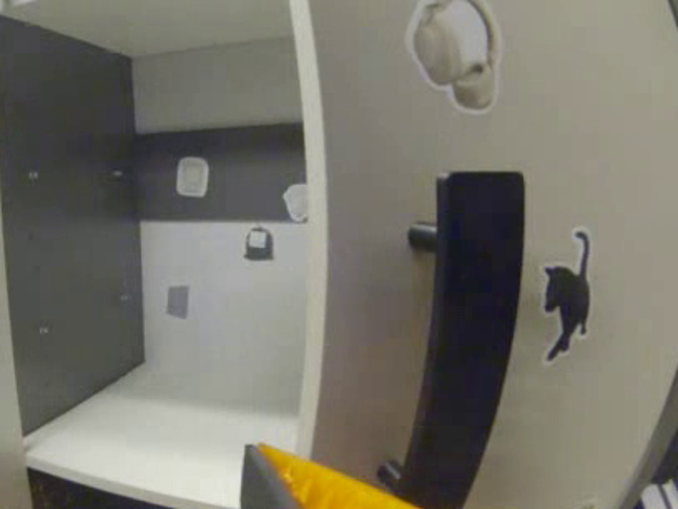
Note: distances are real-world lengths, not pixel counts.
Operator: What's the straight distance from the spot at (223, 202) over to the spot at (50, 363)?
Robot: My estimate is 0.303 meters.
Operator: Determine the additional camera distance of the spot at (118, 306) over the spot at (50, 363).
Robot: 0.138 meters.
Operator: Please identify which of the spot at (80, 242) and the spot at (198, 300) is nearest the camera.
Robot: The spot at (80, 242), it seems.
Operator: Of the two, the spot at (283, 230) and the spot at (278, 418), which one is farther back?
Robot: That would be the spot at (283, 230).
Operator: what's the real distance the spot at (118, 306) to the spot at (283, 230)
Robot: Best guess: 0.221 meters.
